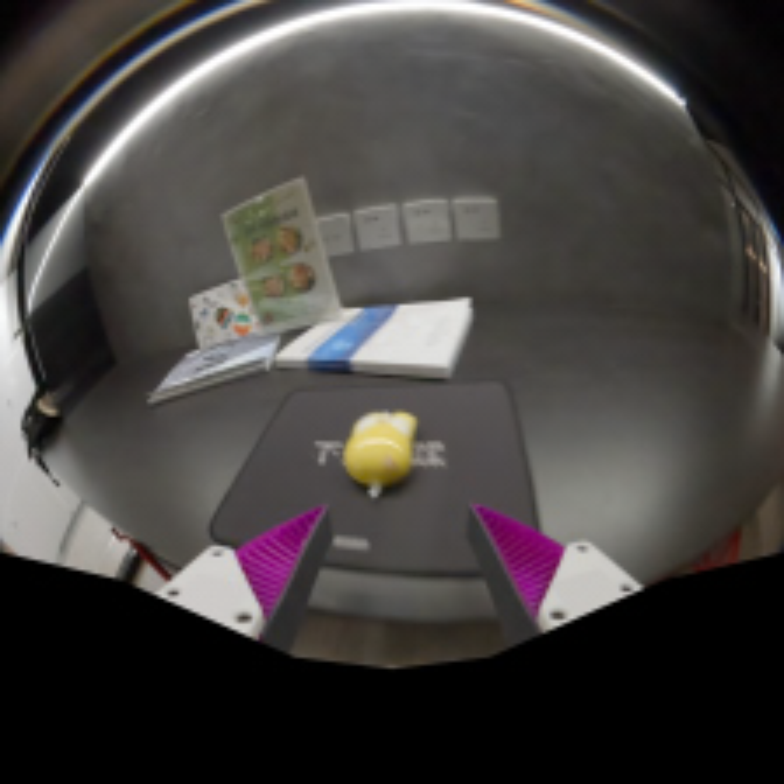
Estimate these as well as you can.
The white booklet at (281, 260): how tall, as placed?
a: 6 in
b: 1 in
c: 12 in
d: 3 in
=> c
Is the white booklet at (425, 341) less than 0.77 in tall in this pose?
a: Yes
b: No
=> b
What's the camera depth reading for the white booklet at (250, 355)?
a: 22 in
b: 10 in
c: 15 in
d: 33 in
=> a
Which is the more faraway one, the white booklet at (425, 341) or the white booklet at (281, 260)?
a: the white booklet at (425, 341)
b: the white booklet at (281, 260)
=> b
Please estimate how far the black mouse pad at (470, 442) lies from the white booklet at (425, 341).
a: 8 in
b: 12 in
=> a
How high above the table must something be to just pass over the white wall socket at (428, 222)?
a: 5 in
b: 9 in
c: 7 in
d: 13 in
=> b
